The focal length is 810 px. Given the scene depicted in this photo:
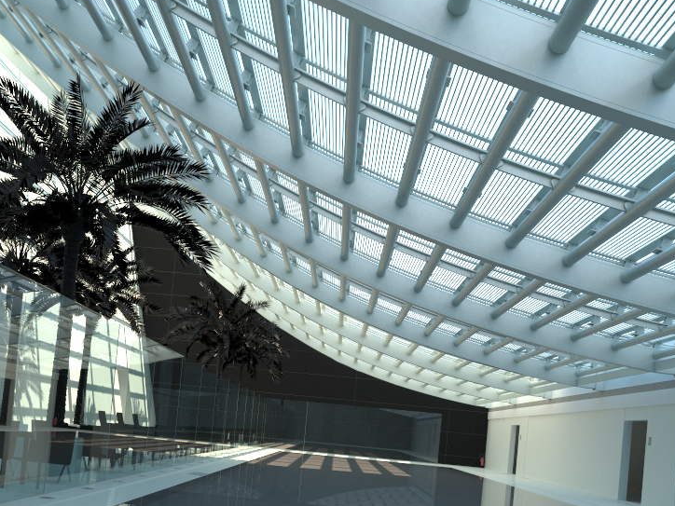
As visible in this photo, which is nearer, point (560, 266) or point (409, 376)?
point (560, 266)

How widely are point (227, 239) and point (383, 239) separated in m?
10.3

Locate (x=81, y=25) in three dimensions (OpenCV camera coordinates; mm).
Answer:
(-4380, -3818, 14547)

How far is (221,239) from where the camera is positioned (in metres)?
26.2

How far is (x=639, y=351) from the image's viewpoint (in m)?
19.4

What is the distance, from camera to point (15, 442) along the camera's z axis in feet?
30.0

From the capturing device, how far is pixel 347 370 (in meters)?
44.0

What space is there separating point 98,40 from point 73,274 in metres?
3.97

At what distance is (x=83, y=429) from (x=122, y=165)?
4.18 m

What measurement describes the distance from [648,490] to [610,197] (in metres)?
12.7

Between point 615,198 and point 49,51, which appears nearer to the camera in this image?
point 615,198

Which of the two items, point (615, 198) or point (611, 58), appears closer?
point (611, 58)

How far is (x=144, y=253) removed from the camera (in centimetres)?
4537

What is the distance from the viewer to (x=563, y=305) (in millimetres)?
16711

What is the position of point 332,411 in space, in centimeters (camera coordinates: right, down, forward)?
(-24, 827, 4220)

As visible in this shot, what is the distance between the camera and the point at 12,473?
9092 millimetres

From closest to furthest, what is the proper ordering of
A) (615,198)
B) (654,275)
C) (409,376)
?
1. (615,198)
2. (654,275)
3. (409,376)

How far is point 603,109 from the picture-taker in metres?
7.75

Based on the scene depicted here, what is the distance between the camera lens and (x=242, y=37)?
1125 centimetres

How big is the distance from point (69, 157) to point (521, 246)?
25.6ft

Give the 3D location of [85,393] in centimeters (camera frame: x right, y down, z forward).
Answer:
(-375, 206, 1173)

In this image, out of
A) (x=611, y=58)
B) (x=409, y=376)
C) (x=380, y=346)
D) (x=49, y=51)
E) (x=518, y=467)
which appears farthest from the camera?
(x=409, y=376)

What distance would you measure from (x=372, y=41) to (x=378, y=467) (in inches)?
933
